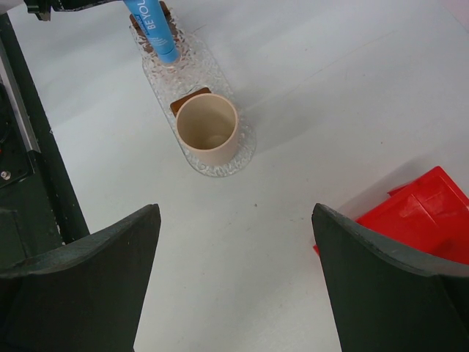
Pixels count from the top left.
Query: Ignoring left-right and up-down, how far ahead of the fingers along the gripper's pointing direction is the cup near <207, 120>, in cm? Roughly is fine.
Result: 24
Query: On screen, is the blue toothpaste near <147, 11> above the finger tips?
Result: yes
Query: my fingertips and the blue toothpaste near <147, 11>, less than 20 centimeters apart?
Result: no
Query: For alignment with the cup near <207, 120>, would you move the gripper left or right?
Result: left
